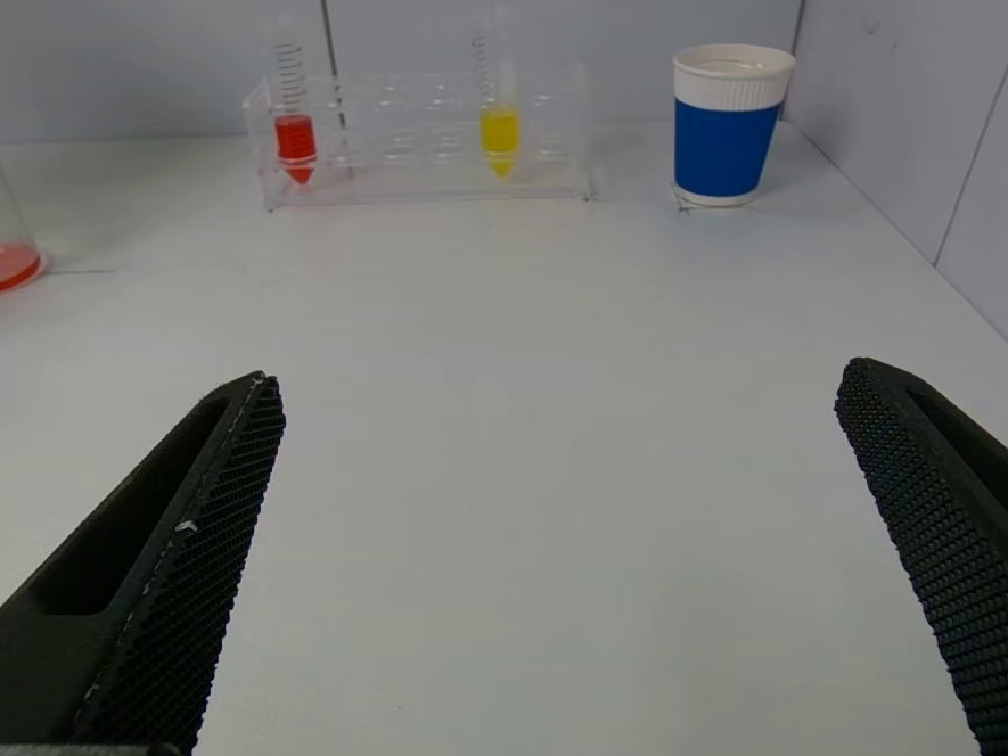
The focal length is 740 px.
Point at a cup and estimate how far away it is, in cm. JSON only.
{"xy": [732, 77], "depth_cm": 45.4}
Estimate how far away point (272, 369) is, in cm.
37.8
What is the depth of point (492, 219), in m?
0.51
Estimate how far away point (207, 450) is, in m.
0.10
